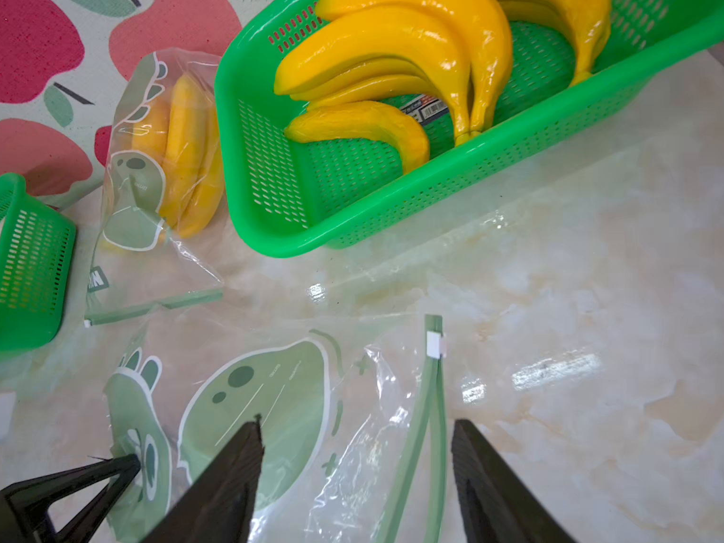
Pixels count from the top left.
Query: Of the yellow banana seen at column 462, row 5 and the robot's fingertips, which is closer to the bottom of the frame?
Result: The robot's fingertips are nearer the bottom of the frame than the yellow banana seen at column 462, row 5.
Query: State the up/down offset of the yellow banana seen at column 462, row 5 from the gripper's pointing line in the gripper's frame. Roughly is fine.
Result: Roughly 15 centimeters up.
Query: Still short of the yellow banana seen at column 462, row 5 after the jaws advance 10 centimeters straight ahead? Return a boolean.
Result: True
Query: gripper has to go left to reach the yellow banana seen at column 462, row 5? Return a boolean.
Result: False
